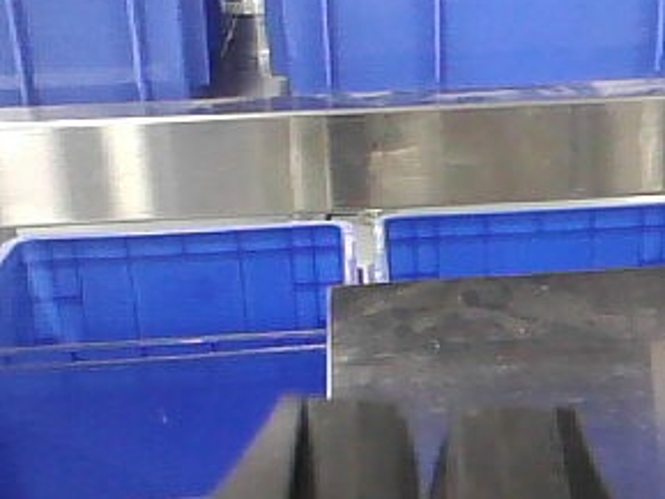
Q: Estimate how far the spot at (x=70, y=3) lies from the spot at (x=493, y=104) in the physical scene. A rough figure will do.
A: ~245 mm.
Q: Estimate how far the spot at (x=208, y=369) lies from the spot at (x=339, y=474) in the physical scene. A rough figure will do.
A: ~1045 mm.
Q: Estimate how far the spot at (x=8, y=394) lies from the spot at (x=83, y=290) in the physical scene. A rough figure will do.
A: ~315 mm.
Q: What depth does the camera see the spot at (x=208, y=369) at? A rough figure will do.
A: ~1138 mm.
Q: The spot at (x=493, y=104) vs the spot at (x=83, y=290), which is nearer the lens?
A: The spot at (x=493, y=104).
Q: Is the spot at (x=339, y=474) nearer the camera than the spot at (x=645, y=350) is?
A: Yes.
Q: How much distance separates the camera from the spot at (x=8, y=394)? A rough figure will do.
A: ~1138 mm.
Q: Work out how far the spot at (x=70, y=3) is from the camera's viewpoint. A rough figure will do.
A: ~649 mm.
